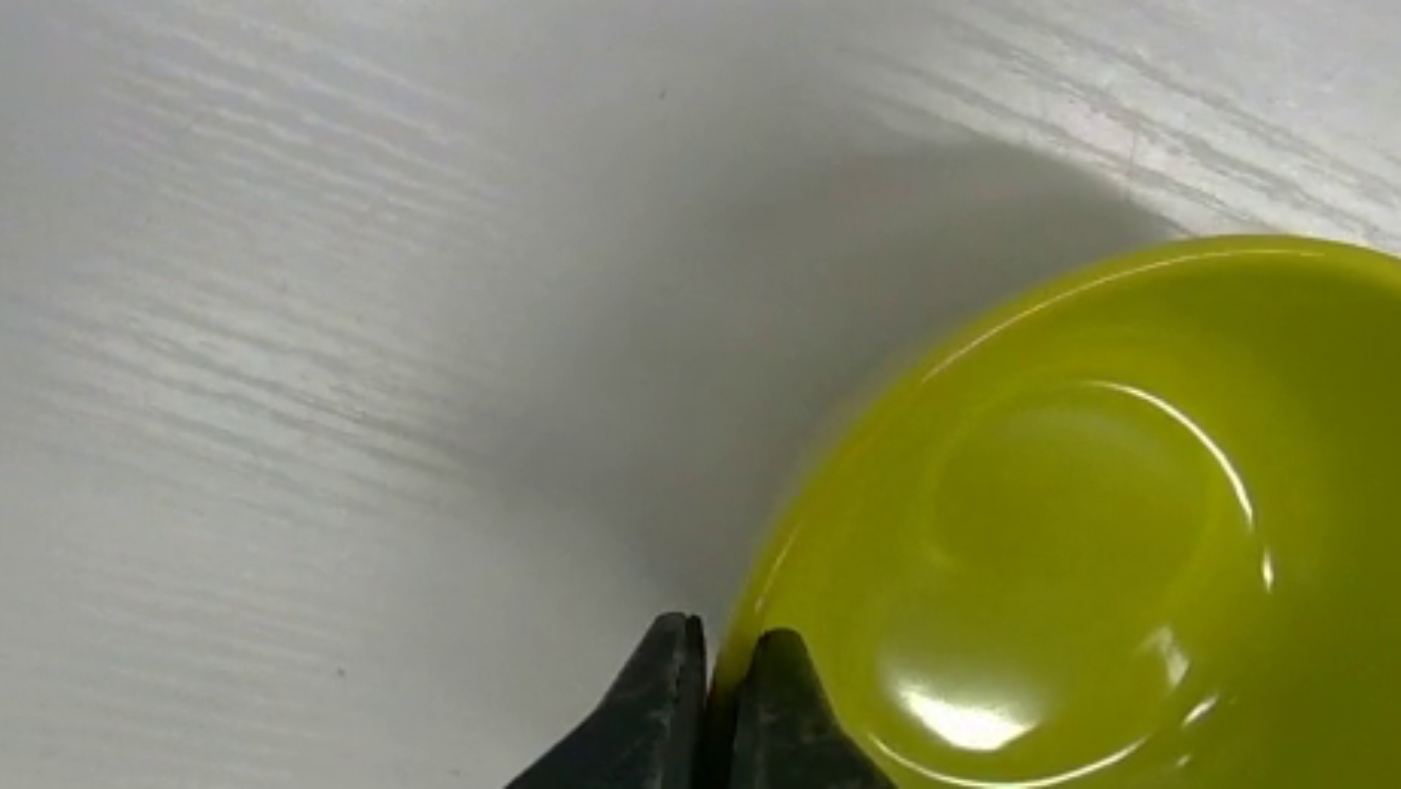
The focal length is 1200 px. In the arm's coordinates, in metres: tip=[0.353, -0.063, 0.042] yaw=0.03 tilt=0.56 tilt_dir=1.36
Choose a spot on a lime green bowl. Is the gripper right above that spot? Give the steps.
Lime green bowl: at (1204, 574)
Going straight down, the gripper lands at: (717, 560)
Error right in the image ≈ 0.071 m
Error up in the image ≈ -0.003 m
Image right, in the arm's axes = (cos(yaw), sin(yaw)) = (cos(0.03), sin(0.03)) = (1.000, 0.030)
Image up, in the arm's axes = (-sin(yaw), cos(yaw)) = (-0.030, 1.000)
Move = error right × image right + error up × image up = 0.071 × (1.000, 0.030) + (-0.003) × (-0.030, 1.000) = (0.071, -0.001) m
Target = tip + move = (0.353, -0.063) + (0.071, -0.001) = (0.424, -0.064) m
Length of the move = √(0.071² + (-0.001)²) = 0.071 m
Lined up (within 0.02 m)? 0.071 ≥ 0.02, so no
